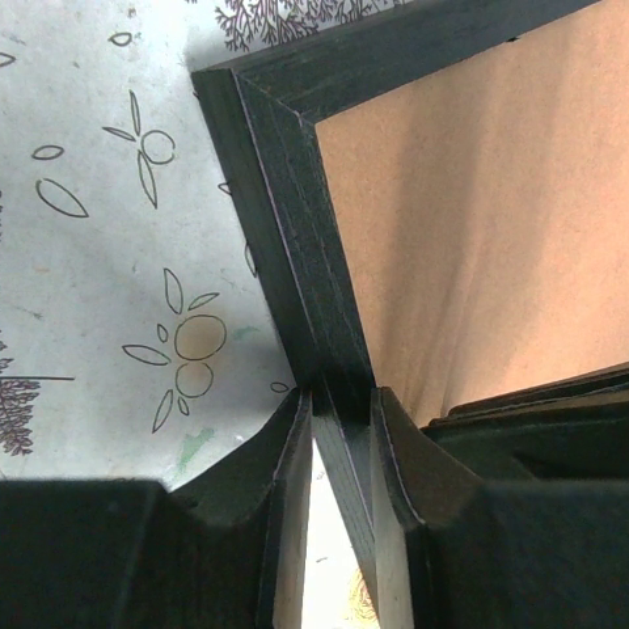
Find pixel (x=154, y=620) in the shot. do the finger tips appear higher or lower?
Higher
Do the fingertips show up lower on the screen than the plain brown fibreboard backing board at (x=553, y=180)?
Yep
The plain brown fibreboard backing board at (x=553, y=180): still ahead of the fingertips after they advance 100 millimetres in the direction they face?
Nope
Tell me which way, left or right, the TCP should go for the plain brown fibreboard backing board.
Right
